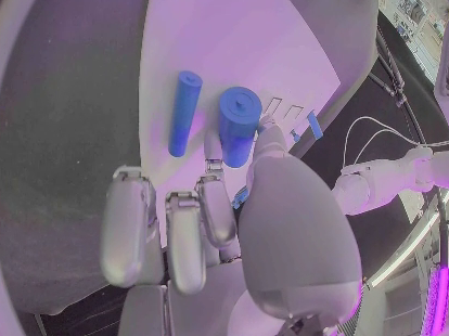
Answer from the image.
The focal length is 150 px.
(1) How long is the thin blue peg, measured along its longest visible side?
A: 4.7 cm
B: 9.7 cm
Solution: A
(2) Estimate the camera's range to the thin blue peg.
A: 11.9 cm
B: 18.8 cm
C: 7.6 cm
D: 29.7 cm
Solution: C
